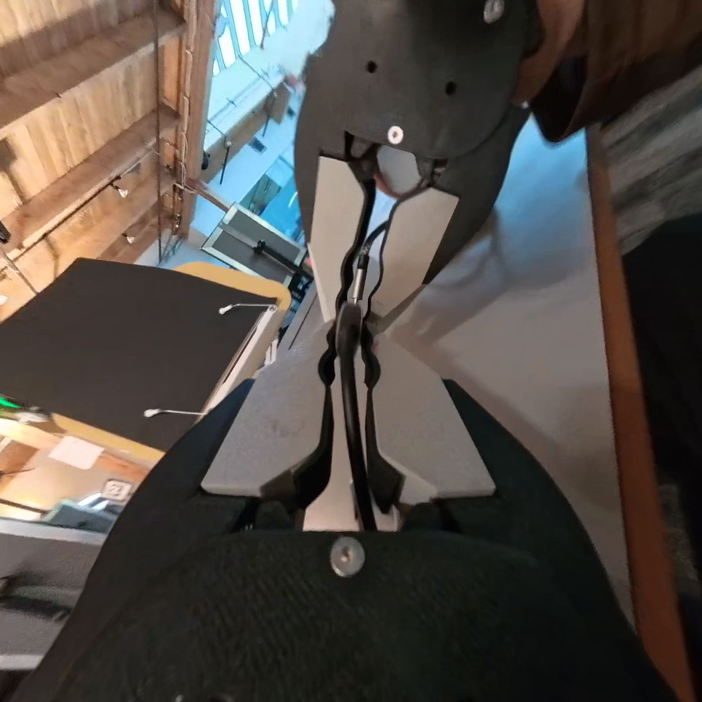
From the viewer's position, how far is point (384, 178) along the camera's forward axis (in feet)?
0.49

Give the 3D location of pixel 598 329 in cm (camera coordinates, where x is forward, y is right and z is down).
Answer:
(12.6, 10.6, -0.9)

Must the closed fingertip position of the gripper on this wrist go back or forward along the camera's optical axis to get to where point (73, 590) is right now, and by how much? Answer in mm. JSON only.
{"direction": "forward", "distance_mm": 466}

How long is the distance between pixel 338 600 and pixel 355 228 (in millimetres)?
139

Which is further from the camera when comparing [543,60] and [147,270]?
[147,270]

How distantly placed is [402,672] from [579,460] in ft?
0.34

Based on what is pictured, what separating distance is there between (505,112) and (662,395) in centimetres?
24.2

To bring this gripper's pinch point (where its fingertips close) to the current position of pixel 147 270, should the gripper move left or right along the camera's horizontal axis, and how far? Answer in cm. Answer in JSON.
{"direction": "left", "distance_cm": 38.7}

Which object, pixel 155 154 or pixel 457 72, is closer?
pixel 457 72

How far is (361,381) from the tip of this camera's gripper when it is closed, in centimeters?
14.3

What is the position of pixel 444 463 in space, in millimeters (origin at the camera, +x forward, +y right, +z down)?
(69, 22, 26)

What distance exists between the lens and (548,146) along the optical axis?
0.23 m

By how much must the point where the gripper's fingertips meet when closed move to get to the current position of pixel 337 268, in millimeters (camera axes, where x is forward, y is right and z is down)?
(5, -7, -29)

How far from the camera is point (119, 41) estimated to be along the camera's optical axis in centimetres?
307.5

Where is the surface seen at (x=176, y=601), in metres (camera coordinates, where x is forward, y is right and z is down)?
(0.045, -0.027, 0.038)

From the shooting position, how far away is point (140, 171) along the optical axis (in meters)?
4.90

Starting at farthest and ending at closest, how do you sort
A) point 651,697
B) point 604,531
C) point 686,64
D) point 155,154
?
point 155,154
point 686,64
point 604,531
point 651,697

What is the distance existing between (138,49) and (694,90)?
4.72 m

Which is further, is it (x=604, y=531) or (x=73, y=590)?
(x=73, y=590)

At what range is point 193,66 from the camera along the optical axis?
12.786ft

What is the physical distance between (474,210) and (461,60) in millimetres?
49

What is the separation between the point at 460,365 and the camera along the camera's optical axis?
185 millimetres

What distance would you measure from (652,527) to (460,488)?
0.07 meters

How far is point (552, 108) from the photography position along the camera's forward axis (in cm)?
17.5

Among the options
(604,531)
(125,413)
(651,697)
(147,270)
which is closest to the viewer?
(651,697)

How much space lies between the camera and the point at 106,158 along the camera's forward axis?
3889 mm

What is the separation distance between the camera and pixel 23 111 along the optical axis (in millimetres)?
2486
